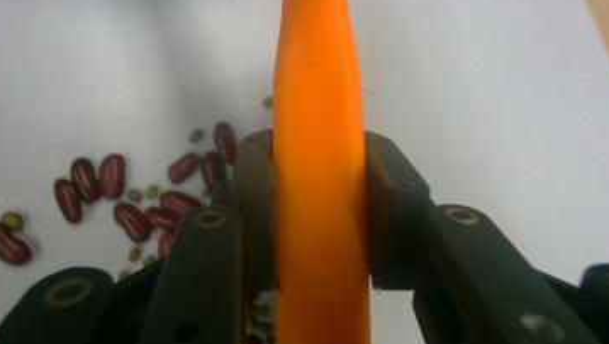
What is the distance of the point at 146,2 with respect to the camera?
0.474 feet

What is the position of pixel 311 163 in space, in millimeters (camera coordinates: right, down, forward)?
(1, -2, 71)

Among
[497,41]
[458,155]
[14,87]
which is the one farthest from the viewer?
[497,41]

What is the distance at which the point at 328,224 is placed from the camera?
73mm

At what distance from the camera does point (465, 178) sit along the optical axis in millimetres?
190

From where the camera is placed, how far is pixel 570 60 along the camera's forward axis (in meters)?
0.233

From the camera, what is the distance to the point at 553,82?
22.4 centimetres

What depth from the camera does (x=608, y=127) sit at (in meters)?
0.236

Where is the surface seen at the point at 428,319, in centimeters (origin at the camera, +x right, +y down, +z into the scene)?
(2.4, 2.8, 7.3)

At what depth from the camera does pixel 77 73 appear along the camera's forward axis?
0.132m

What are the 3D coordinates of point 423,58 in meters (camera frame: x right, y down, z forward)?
(0.061, -0.058, 0.191)

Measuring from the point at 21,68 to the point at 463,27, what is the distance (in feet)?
0.684

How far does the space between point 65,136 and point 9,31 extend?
0.141 ft

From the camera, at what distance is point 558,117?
221 millimetres

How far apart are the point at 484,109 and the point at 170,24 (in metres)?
0.162

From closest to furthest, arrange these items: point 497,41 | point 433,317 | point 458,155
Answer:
point 433,317, point 458,155, point 497,41

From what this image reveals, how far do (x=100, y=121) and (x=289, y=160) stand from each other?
96 mm

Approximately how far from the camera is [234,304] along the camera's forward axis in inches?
1.98

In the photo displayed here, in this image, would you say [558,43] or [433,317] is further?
[558,43]

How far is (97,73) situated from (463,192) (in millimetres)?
173

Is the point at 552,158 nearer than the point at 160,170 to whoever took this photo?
No

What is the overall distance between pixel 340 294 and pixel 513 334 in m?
0.035
